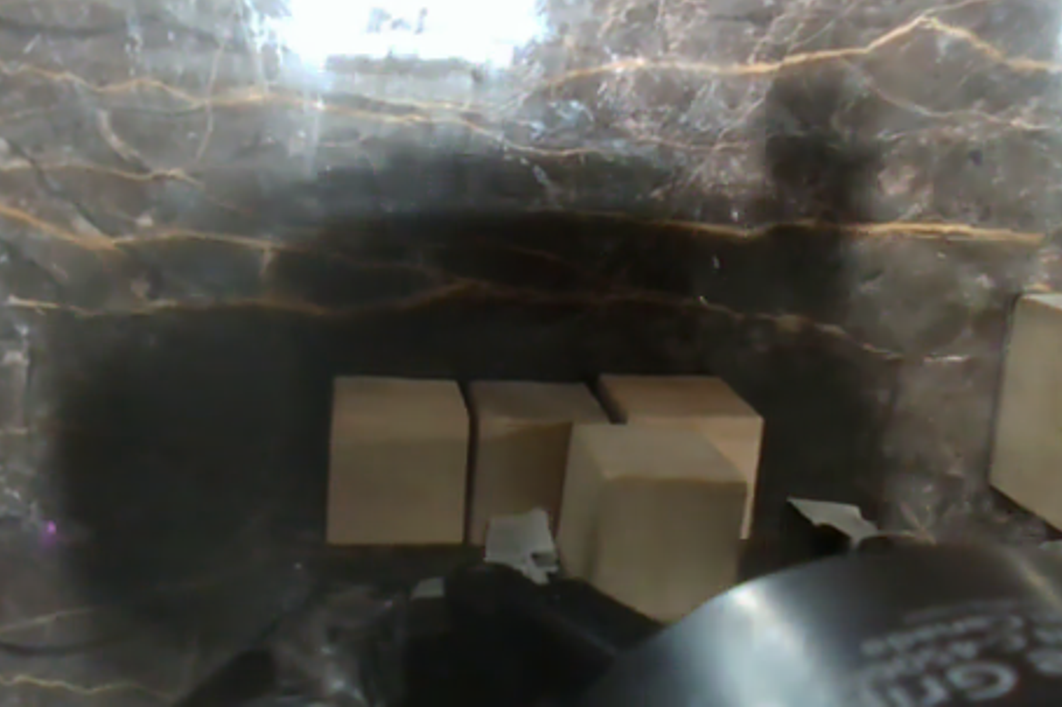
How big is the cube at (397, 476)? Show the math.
Real size ≈ 3.7 cm
Endpoints: (395, 543), (401, 382)
Apparent size = sqrt((401 - 395)^2 + (543 - 382)^2) = 161 px
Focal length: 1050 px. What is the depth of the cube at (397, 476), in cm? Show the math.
Depth = focal length * real size / apparent size = 1050 * 3.7 / 161 = 24.1 cm
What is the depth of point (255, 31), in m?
0.233
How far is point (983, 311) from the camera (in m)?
0.265
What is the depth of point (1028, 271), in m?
0.264
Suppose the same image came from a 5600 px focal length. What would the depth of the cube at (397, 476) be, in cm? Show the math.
Depth = focal length * real size / apparent size = 5600 * 3.7 / 161 = 128.7 cm
